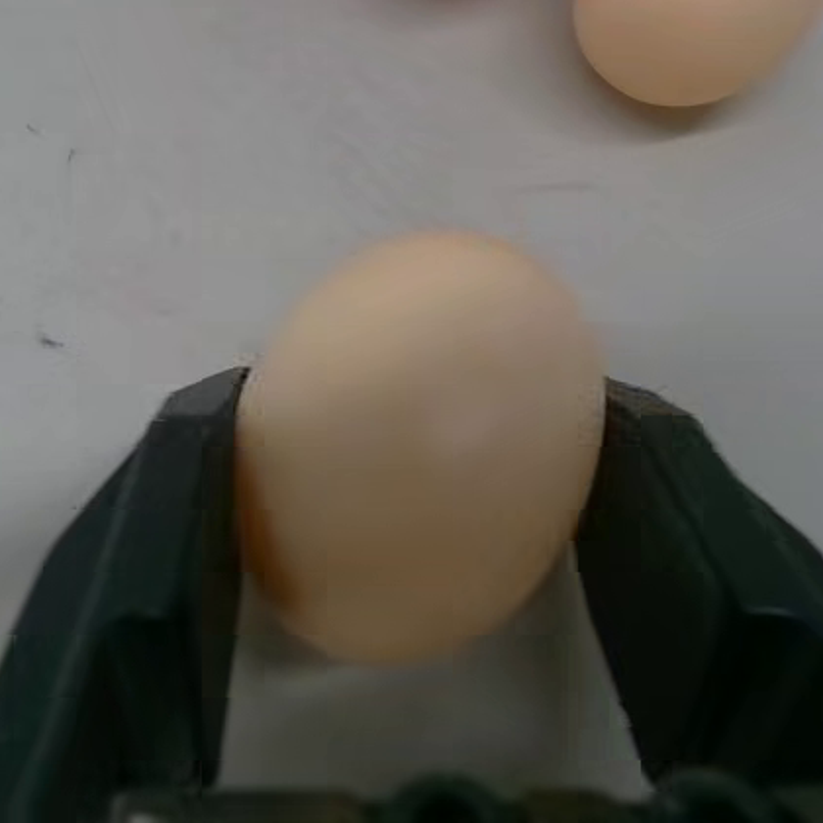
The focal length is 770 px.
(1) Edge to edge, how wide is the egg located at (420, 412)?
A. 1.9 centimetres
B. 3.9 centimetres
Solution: B. 3.9 centimetres
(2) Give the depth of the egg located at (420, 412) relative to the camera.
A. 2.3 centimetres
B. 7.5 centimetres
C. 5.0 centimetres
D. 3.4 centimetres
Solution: B. 7.5 centimetres
